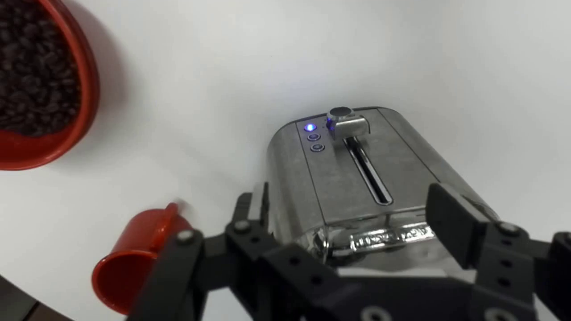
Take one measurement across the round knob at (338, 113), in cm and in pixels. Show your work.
Real span ≈ 2.3 cm
Edges: (326, 121), (349, 108)
Span in pixels = √((349 - 326)² + (121 - 108)²) = 26 px
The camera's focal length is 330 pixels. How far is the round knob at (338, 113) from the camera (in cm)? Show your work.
Depth = focal length · real span / span in pixels = 330 · 2.3 / 26 = 29.2 cm
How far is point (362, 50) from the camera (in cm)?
31.2
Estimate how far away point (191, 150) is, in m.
0.348
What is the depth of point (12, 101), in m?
0.272
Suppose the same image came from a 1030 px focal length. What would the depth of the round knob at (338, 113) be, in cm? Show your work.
Depth = focal length · real span / span in pixels = 1030 · 2.3 / 26 = 91.1 cm
